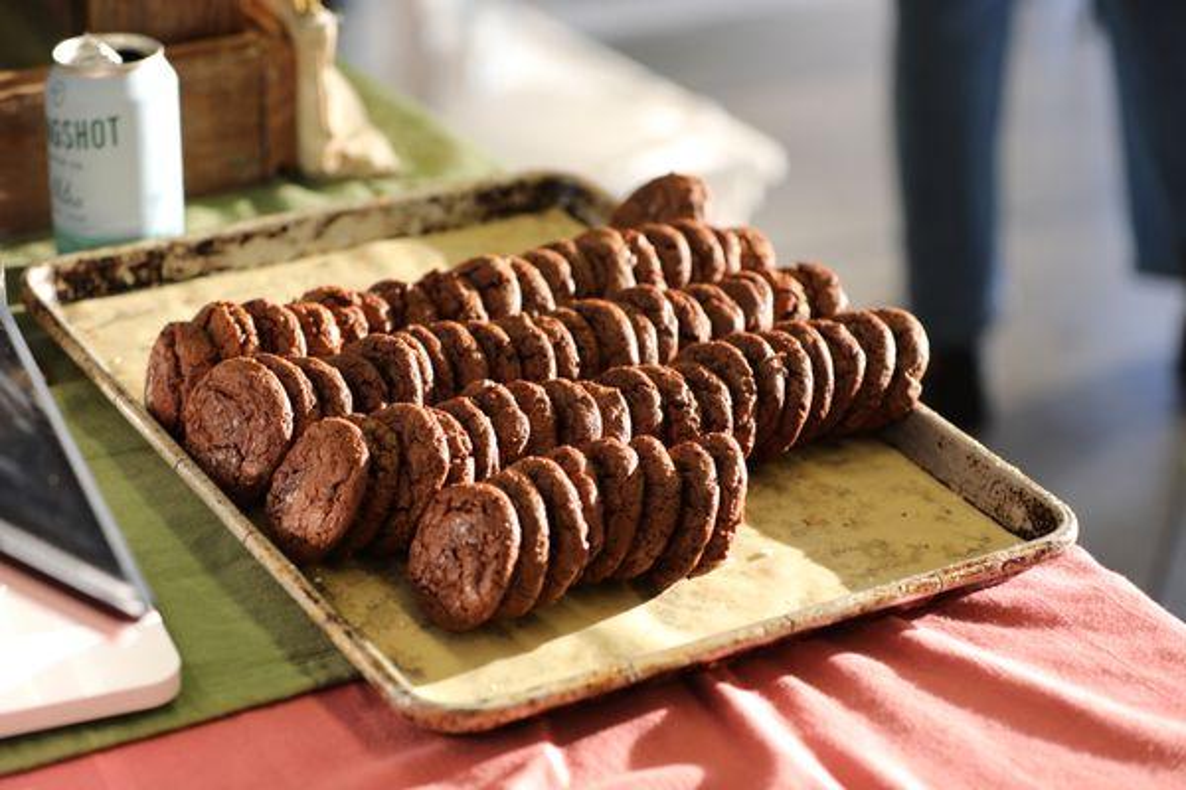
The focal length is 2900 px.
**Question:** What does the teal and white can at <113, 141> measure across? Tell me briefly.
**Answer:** roughly 0.07 m

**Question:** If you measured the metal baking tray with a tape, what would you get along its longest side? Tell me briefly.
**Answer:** Around 0.49 m, longest side.

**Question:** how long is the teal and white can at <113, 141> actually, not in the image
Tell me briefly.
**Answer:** Maybe 0.11 m.

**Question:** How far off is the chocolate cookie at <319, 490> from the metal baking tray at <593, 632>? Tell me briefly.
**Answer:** Just about 0.14 m.

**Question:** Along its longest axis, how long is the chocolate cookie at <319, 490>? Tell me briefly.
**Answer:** I'd guess 0.06 m.

